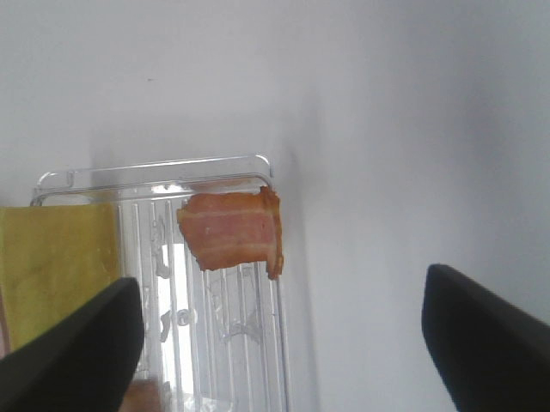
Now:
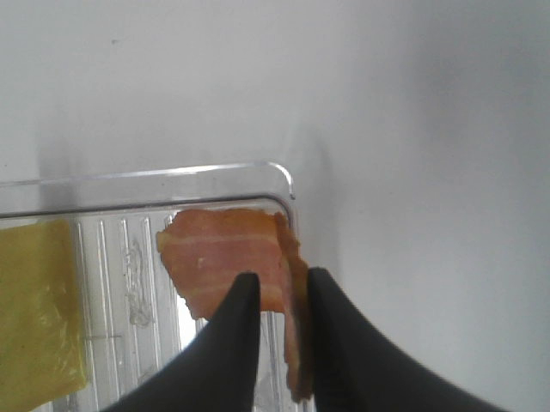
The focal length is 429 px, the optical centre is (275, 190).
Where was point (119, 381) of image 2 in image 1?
[147, 321]
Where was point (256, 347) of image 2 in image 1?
on the gripper
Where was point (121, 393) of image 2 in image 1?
[147, 327]
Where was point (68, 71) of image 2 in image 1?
[112, 95]
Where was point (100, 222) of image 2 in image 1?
[135, 204]
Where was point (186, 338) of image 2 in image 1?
[197, 286]
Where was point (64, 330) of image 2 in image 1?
[108, 281]
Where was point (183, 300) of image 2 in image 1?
[194, 258]
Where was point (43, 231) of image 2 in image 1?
[95, 209]
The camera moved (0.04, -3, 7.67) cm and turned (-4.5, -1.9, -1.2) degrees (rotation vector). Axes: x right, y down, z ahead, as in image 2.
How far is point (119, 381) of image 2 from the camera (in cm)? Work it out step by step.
Match in image 1: (147, 321)
Lens distortion: small
With the camera's turn undone = (147, 321) rotated by (4.5, 1.9, 1.2) degrees = (162, 281)
Parallax in y = 281 - 381 = -100 px
Pixels from centre = 281 - 190 = 91 px
Depth = (focal length · move down - pixels from centre · move ahead) / parallax = (429 · (-3) - 91 · 7.67) / (-100) = (-1287 - 697.97) / (-100) = -1984.97 / (-100) = 19.8 cm
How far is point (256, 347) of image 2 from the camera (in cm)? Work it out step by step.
Match in image 1: it moves with the camera, so can't triangulate
Depth ≈ 10.1 cm
